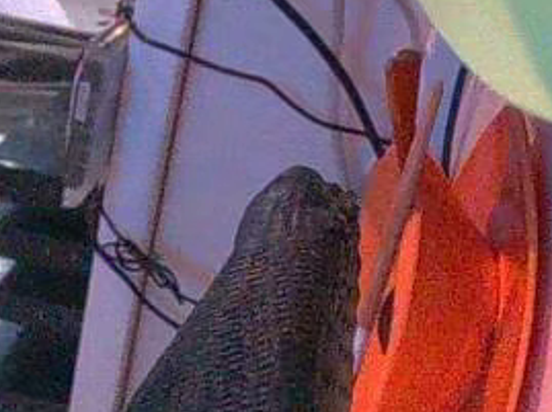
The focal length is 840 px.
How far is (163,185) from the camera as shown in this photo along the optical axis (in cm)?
64.2

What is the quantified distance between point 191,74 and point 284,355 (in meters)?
0.538

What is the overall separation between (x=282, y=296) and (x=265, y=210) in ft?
0.054

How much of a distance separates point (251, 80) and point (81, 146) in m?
0.123

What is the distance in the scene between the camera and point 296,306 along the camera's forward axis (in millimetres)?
77

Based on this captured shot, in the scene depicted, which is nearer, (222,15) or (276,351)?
(276,351)

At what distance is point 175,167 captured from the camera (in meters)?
0.634

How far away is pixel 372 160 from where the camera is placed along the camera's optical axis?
60.0 cm

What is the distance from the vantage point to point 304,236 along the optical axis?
3.41 inches

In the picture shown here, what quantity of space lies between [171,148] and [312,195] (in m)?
0.539

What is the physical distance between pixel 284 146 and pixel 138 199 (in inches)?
4.61

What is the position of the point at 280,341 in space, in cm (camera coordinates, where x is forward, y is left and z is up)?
(7.3, -0.1, -1.2)

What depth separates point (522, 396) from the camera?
33.7 centimetres

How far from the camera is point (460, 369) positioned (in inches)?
14.73

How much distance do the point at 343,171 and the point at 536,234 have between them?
0.270m

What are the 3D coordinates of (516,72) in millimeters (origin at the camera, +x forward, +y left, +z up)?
(258, -78, 43)

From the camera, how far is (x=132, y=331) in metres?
0.702

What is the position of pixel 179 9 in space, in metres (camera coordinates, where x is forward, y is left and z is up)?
(0.568, 0.065, 0.133)

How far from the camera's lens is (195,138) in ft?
2.035
